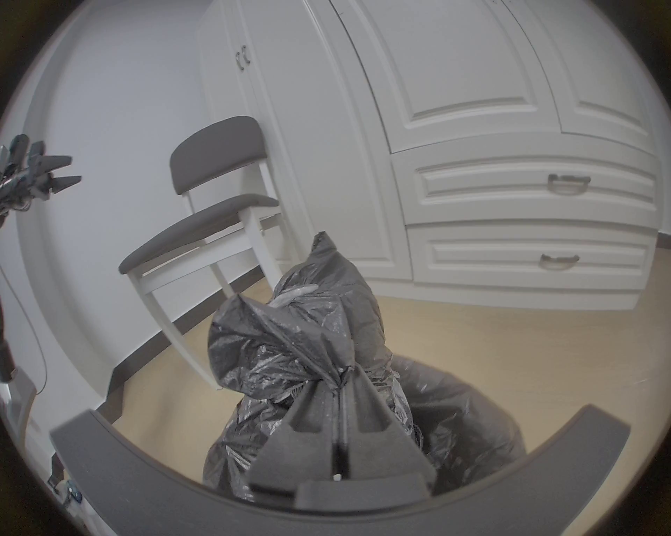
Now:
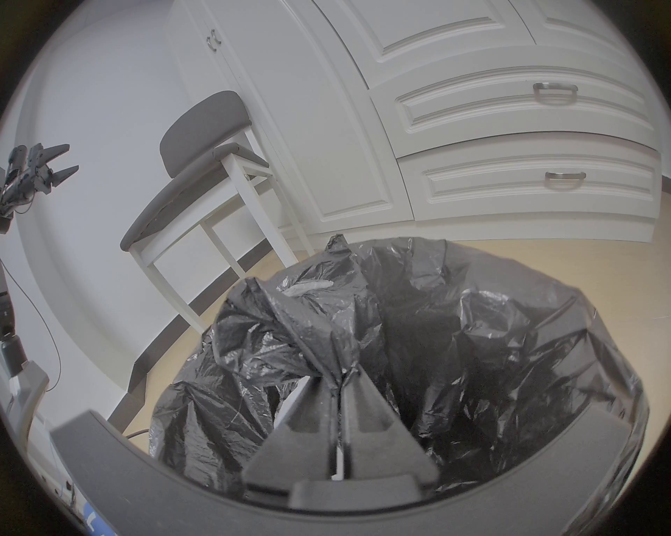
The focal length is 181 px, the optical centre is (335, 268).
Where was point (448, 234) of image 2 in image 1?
[442, 296]
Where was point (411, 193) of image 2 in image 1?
[414, 257]
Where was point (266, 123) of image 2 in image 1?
[282, 158]
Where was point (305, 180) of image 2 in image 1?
[311, 224]
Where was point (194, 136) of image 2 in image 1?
[208, 157]
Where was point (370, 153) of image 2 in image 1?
[381, 214]
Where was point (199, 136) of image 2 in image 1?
[213, 158]
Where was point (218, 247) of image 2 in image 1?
[214, 274]
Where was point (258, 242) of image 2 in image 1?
[253, 267]
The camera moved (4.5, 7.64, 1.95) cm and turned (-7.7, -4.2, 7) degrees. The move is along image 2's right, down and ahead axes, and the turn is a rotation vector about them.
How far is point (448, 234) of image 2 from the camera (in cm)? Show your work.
Same point in image 1: (442, 296)
Lens distortion: too large to triangulate
Depth ≈ 46.6 cm
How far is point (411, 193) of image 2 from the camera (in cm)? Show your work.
Same point in image 1: (414, 257)
Lens distortion: too large to triangulate
Depth ≈ 44.3 cm
